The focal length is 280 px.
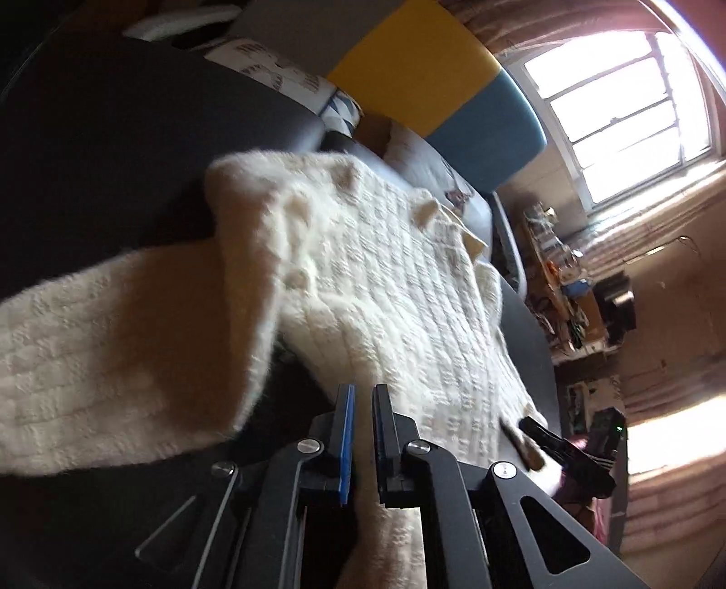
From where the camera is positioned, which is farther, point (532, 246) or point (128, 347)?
point (532, 246)

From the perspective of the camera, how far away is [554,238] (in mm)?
1099

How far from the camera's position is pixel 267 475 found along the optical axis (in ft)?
0.208

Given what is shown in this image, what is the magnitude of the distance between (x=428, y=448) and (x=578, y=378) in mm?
2965

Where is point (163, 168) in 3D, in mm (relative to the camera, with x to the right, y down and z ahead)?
(-147, -110, 144)

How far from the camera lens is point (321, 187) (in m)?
0.215

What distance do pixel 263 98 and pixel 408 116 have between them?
2.056 feet

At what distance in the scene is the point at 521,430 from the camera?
12.01 inches

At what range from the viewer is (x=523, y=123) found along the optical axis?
0.676m

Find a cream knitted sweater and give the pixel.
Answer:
[386, 281]

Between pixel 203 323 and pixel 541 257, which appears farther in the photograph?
pixel 541 257

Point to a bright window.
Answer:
(626, 104)

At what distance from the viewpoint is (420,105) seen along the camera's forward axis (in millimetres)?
651

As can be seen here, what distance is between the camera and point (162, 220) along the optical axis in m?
0.138

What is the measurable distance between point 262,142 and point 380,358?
0.226m

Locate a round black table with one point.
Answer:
(91,150)

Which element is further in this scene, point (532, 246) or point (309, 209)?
point (532, 246)

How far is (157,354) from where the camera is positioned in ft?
0.381

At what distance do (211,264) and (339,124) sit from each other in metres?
0.541

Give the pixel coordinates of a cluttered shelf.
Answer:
(558, 281)

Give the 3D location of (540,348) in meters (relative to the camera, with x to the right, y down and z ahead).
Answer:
(0.476, 0.083, 0.632)
